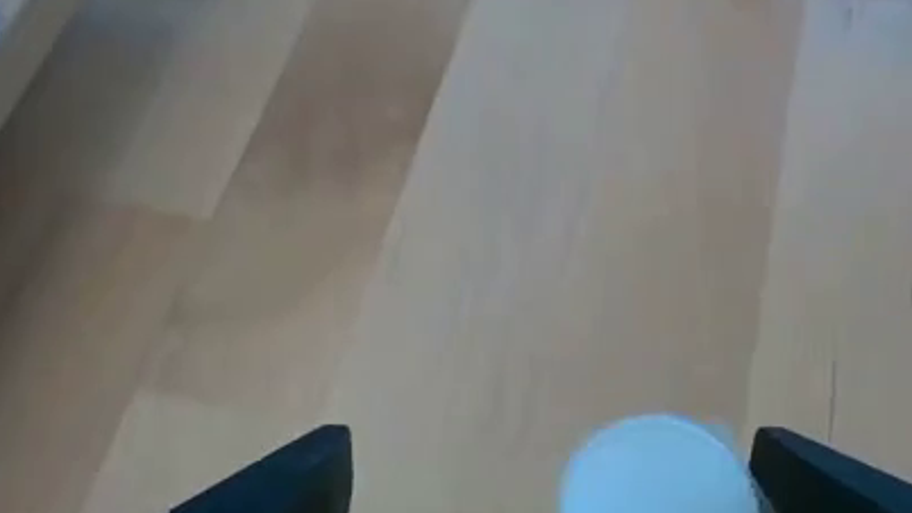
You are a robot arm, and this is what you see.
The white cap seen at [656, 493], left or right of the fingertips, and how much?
Right by 1.2 centimeters.

